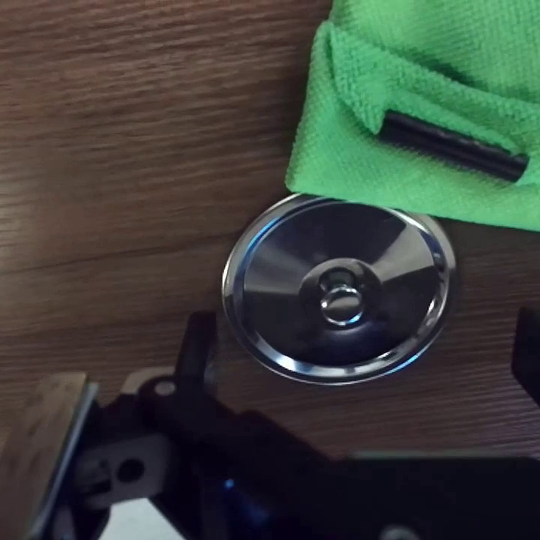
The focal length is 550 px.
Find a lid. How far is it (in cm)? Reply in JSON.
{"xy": [340, 267], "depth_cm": 23.0}
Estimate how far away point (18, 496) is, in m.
0.087
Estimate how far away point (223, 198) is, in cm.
21.8
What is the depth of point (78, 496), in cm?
8.8
